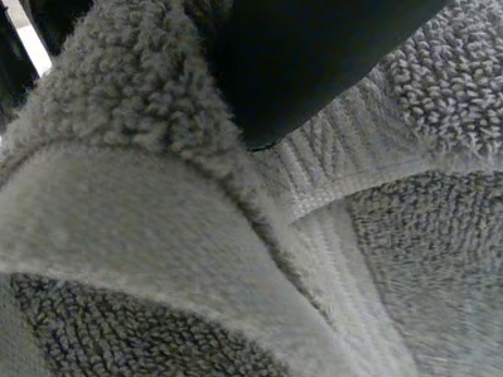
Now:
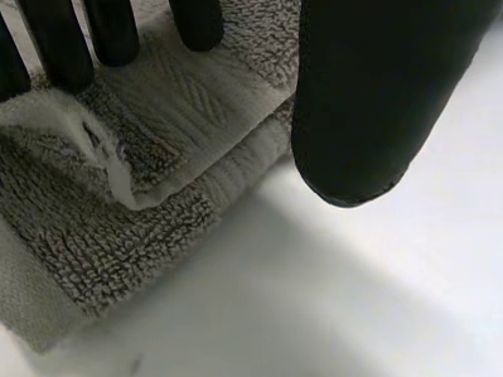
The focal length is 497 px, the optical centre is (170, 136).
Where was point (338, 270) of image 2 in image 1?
out of view
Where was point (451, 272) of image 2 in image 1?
out of view
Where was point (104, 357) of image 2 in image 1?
out of view
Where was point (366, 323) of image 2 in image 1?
out of view
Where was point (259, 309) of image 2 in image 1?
out of view
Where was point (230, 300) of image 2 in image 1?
out of view
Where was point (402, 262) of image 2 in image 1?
out of view
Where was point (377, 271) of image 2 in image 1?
out of view
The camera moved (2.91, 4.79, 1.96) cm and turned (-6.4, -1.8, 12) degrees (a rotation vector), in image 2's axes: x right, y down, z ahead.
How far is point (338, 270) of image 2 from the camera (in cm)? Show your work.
Same point in image 1: out of view, so can't triangulate
Depth ≈ 15.4 cm
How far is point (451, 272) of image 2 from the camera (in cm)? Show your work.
Same point in image 1: out of view, so can't triangulate
Depth ≈ 14.4 cm
